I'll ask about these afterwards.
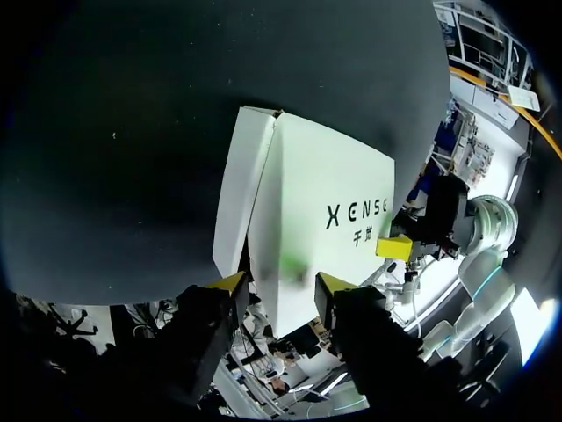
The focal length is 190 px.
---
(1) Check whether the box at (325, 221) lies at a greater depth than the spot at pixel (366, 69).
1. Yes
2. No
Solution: 2
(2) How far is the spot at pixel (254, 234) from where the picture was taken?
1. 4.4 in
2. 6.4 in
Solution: 1
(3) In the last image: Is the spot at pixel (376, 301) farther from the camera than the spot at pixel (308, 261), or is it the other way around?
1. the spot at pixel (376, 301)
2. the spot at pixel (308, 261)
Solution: 2
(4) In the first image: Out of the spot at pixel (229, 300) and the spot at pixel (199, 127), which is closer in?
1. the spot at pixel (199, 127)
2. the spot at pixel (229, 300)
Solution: 2
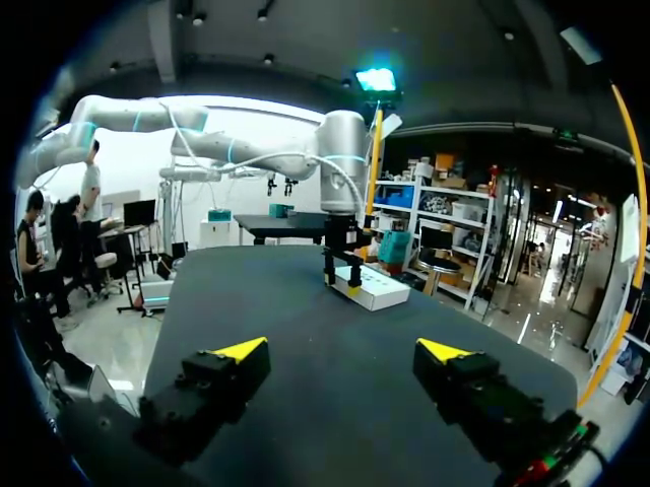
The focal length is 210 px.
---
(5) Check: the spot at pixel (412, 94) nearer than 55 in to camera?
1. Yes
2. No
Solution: 2
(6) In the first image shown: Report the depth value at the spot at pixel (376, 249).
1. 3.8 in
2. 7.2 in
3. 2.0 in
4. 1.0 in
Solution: 2
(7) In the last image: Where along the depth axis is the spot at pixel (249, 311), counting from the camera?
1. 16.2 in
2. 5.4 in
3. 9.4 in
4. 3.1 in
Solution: 1
